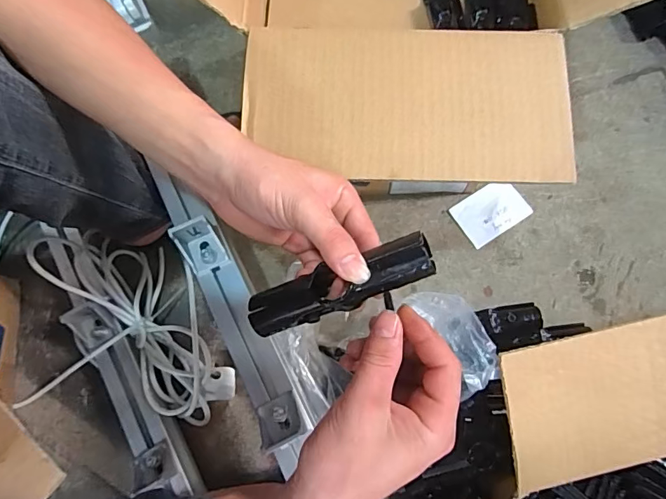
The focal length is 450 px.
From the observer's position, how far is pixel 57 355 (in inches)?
23.52

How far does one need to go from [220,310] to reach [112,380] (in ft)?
0.68

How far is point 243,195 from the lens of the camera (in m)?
0.29

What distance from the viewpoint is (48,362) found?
0.59m

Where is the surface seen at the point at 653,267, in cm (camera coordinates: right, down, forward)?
(42.6, 2.4, 55.9)

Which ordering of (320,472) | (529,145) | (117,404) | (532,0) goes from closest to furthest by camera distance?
1. (320,472)
2. (529,145)
3. (532,0)
4. (117,404)

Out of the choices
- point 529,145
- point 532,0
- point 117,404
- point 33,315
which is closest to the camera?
point 529,145

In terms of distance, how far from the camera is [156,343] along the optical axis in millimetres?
553

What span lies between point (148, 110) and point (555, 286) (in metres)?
0.51

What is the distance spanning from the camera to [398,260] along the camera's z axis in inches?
11.28

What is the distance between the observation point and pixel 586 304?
555 millimetres

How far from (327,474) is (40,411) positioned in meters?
0.49

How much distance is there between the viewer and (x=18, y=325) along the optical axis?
59.8 cm

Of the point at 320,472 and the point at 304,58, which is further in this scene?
the point at 304,58

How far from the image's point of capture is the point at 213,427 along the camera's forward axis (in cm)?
55.2

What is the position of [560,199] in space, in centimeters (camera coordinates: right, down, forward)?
(31.7, -6.9, 59.6)

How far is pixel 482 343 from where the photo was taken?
0.39 meters

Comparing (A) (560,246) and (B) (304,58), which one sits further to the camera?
(A) (560,246)

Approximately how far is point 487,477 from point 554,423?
0.495ft

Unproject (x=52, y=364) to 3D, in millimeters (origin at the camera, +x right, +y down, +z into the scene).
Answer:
(-352, 146, 594)

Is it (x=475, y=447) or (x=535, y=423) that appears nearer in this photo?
(x=535, y=423)

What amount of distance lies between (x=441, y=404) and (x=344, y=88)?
24.9 centimetres

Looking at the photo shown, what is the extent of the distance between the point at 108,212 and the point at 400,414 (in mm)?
346
